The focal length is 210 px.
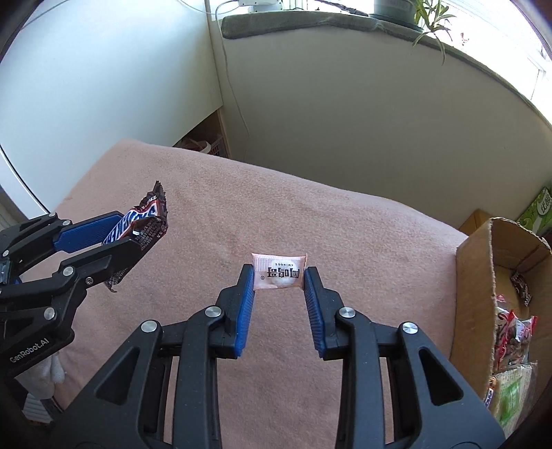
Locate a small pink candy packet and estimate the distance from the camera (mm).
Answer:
[278,275], 125 mm

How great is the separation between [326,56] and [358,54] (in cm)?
8.2

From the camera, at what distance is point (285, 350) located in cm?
13.9

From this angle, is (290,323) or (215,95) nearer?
(290,323)

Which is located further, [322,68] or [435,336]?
[322,68]

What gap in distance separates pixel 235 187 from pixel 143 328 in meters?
0.192

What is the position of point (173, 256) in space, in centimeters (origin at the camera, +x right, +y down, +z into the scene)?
(-10.2, 3.8, 19.0)

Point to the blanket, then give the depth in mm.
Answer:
[311, 213], 210 mm

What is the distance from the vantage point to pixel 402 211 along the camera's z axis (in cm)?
20.2

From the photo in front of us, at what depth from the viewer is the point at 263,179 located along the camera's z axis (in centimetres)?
24.1

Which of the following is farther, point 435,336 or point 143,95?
point 143,95

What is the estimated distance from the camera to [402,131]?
473 mm

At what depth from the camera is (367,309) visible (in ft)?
0.496

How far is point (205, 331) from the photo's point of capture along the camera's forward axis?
65 mm

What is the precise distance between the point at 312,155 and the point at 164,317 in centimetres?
64.2

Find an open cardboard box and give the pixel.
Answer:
(479, 277)

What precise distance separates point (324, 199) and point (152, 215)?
16.5 centimetres

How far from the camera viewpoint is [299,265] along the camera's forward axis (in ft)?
0.419

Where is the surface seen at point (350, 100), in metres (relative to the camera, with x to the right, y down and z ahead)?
(0.194, -0.310, 0.476)

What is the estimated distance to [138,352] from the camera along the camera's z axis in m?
0.051
